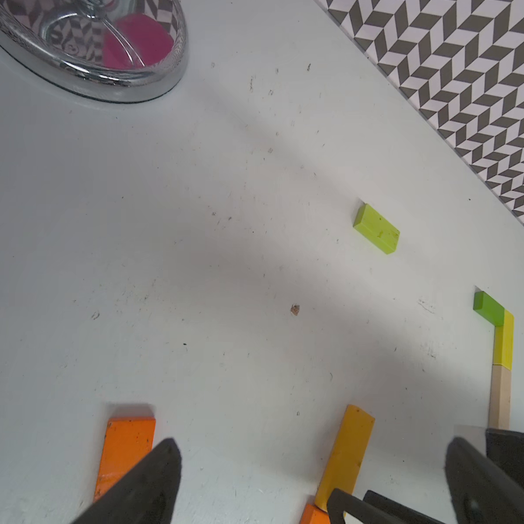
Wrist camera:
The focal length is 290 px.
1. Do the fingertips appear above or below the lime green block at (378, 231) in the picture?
Below.
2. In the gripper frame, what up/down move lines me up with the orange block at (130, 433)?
9.4cm down.
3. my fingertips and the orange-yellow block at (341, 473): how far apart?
22.5cm.
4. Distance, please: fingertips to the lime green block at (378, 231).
30.5cm.
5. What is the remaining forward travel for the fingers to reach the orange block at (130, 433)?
7.3cm.
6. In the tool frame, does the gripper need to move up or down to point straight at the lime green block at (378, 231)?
Down.
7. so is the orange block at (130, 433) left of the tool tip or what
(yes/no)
Yes.
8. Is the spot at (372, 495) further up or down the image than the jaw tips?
Down.
